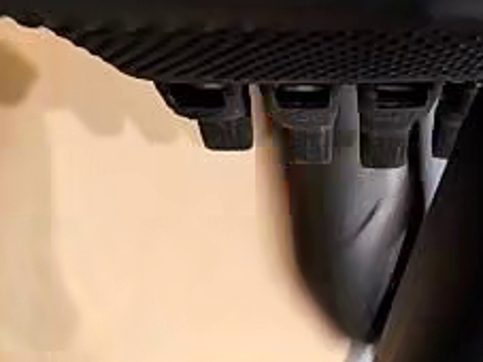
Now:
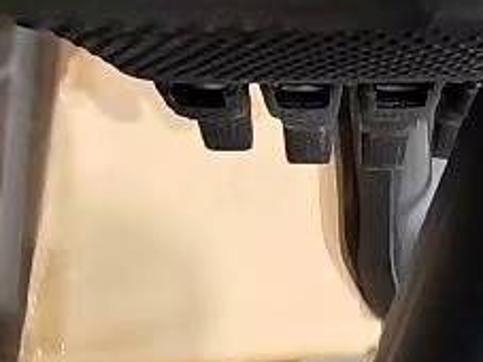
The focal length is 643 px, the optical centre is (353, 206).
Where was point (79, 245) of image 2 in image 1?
[7, 306]
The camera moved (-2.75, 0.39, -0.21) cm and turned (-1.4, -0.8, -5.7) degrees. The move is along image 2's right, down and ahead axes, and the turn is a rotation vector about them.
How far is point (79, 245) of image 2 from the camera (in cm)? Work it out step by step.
Match in image 1: (7, 306)
Lens distortion: small
Without the rotation = (7, 306) rotated by (1.4, 0.8, 5.7) degrees = (12, 255)
Shift in x = 12 - 79 = -67 px
Pixels from centre = 12 - 353 = -341 px
Depth = (focal length · move right - pixels from centre · move ahead) / shift = (643 · (-2.75) - (-341) · (-0.21)) / (-67) = (-1768.25 - 71.61) / (-67) = -1839.86 / (-67) = 27.5 cm
